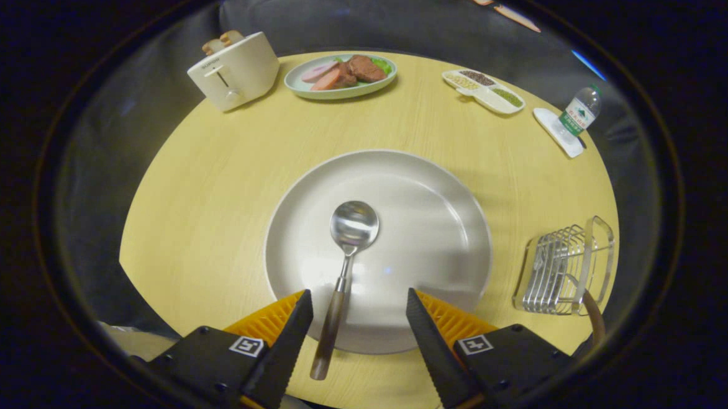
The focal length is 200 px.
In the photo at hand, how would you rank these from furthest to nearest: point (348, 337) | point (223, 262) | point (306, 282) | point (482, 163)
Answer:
point (482, 163), point (223, 262), point (306, 282), point (348, 337)

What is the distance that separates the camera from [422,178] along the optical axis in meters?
0.216

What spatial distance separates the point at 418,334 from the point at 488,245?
0.116 m

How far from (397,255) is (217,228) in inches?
9.61

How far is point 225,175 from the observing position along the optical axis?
0.861 ft

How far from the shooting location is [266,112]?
0.303 metres

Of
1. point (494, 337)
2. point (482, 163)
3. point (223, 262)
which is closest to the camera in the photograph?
point (494, 337)

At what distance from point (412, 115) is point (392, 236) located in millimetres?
215

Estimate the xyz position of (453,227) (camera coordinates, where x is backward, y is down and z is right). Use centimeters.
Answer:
(-19.7, 2.6, 9.3)

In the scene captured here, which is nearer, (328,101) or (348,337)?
(348,337)

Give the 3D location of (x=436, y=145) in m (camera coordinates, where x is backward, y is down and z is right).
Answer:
(-0.255, -0.094, 0.099)

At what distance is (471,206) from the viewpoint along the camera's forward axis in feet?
0.608

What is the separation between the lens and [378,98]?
0.298 meters

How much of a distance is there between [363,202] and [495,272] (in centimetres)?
18.0

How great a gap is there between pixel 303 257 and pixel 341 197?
0.084m

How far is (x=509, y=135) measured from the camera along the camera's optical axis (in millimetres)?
260

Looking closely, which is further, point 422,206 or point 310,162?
point 310,162

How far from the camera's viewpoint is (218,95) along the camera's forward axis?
25.8cm

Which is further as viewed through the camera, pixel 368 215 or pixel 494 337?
pixel 368 215

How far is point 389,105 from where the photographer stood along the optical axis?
28.9 cm

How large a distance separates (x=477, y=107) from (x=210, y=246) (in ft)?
1.647

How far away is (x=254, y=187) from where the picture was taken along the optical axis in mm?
250

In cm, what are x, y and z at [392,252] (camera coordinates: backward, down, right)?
(-19.8, 5.6, 2.9)
